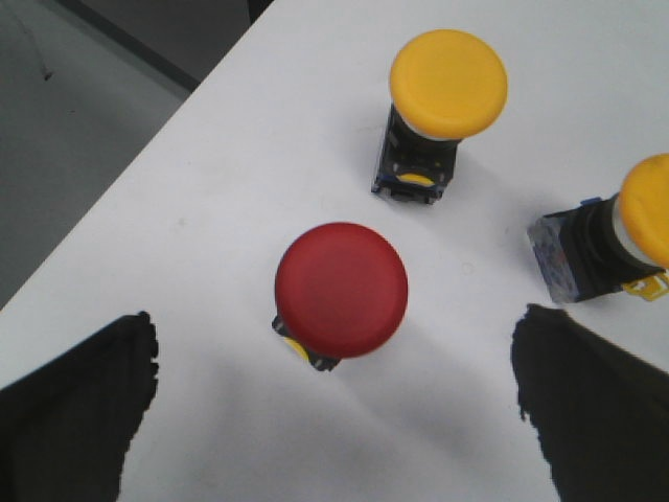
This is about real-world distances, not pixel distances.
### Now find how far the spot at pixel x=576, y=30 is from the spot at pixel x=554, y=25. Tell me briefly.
1 cm or so.

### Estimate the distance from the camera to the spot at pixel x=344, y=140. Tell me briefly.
24 cm.

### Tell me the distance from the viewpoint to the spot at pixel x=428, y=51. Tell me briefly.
The camera is 17 cm from the spot at pixel x=428, y=51.

